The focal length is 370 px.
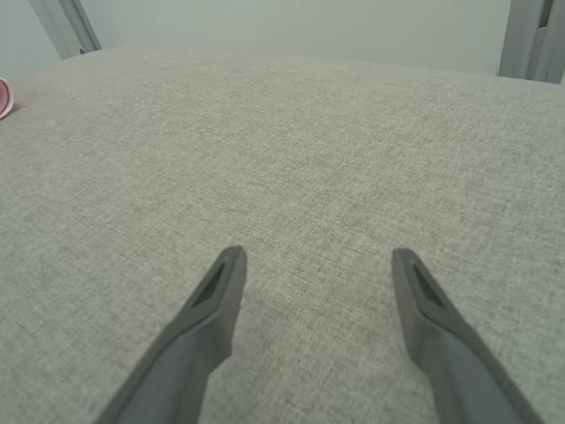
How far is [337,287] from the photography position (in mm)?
113

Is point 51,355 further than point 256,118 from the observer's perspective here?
No

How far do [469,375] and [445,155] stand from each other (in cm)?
11.0

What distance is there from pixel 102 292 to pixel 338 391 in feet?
0.30

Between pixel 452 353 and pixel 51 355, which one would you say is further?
pixel 51 355

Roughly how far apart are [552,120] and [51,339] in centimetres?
22.5

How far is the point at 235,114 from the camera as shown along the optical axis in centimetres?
22.1

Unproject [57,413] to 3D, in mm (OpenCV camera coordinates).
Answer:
(-63, 56, 102)

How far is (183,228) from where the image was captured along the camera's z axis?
15.0 centimetres

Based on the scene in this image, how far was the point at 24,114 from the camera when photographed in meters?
0.30

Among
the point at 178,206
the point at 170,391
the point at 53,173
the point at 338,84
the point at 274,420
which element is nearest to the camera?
the point at 170,391

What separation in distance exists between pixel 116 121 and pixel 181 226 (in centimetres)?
13.3

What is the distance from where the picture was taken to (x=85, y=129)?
0.805ft

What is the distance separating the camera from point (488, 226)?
0.392ft

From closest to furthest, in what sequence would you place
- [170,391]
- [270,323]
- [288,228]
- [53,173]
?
[170,391] → [270,323] → [288,228] → [53,173]

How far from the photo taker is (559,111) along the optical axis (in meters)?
0.17

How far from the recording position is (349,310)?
0.11 m

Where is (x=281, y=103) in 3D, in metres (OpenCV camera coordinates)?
(0.000, -0.064, 0.223)

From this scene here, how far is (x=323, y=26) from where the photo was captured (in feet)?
1.95

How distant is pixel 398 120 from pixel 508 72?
40.2 centimetres

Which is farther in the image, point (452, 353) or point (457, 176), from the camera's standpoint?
point (457, 176)

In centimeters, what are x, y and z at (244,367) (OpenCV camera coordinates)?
(-1.0, 4.3, 10.0)

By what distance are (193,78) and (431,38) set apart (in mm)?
378
